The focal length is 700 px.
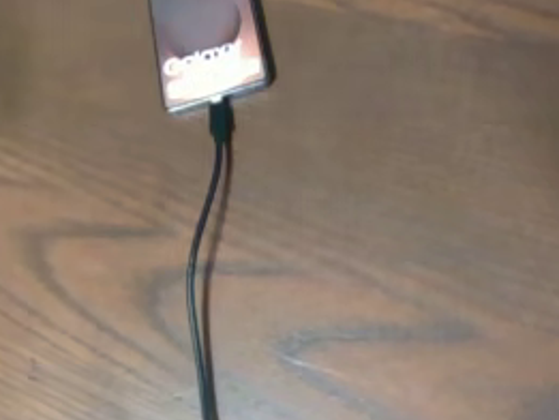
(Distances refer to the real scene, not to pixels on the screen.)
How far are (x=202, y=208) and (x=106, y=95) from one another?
0.121 meters

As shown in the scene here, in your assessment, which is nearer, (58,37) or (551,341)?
(551,341)

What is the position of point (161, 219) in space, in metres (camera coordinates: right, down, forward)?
(-0.079, 0.006, 0.459)

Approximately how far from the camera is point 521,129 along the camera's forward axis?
0.420 meters

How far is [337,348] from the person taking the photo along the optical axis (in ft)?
1.349

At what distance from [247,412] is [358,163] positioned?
0.536 ft

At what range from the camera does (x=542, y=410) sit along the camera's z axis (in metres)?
0.380

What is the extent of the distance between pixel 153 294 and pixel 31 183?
5.13 inches

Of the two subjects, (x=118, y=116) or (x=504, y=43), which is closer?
(x=504, y=43)

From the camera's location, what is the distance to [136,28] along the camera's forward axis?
0.505 m

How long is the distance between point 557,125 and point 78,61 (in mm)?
334

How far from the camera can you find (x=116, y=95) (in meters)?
0.493

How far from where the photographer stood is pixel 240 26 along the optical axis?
1.553 feet

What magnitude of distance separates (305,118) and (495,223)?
134 mm

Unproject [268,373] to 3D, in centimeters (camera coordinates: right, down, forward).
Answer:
(-0.7, 9.6, 41.7)

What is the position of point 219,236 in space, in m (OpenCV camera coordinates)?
(-0.039, 0.017, 0.446)

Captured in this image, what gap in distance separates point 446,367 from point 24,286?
0.278 meters

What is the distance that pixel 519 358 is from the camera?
38.8 centimetres

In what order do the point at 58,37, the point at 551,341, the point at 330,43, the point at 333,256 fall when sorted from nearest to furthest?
the point at 551,341, the point at 333,256, the point at 330,43, the point at 58,37

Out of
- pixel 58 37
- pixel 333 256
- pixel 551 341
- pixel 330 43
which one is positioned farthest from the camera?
pixel 58 37

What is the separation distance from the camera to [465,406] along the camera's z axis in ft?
1.274

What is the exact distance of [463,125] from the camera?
1.406 ft
